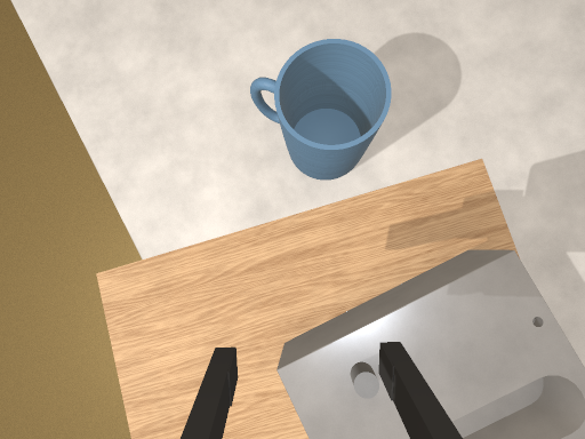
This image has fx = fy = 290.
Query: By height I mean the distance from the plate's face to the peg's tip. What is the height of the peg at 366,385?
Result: About 2 centimeters.
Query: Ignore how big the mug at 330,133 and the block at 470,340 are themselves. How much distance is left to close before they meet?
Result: About 13 centimeters.
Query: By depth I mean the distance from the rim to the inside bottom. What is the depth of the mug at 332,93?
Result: About 10 centimeters.
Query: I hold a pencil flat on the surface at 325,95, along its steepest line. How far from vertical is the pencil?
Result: About 1 deg.
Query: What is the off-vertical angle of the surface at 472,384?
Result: About 90 deg.
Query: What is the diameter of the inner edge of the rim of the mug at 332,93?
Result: About 8 centimeters.
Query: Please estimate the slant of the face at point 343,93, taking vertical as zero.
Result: About 1 deg.
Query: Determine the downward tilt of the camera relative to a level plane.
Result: About 83 deg.
